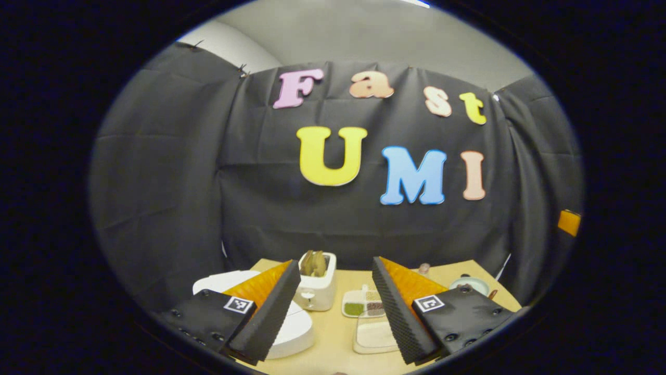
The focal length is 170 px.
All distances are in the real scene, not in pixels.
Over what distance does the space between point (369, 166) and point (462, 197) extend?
22.68 inches

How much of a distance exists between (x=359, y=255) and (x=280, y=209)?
516 millimetres

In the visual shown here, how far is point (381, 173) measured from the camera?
794mm

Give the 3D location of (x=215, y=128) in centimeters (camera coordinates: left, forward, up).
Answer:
(72.3, 75.1, 42.9)

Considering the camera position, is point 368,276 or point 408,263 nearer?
point 368,276

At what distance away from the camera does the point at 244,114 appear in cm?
84.6

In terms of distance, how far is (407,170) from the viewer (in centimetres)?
77.3

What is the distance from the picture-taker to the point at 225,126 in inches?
32.50

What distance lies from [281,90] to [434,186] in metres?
1.101

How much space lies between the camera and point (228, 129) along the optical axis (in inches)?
33.15

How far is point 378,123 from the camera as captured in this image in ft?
2.572

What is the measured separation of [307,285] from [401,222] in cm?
57.4

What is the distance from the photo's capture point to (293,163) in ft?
2.750

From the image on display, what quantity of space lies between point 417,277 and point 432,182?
80.6 centimetres

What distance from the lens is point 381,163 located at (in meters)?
0.791

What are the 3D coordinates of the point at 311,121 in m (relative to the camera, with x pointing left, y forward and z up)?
(0.120, 0.823, 0.424)

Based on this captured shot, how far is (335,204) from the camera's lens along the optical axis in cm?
82.8

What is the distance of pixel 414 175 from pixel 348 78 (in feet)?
2.449

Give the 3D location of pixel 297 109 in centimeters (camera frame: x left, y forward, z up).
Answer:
(20.5, 82.5, 52.2)
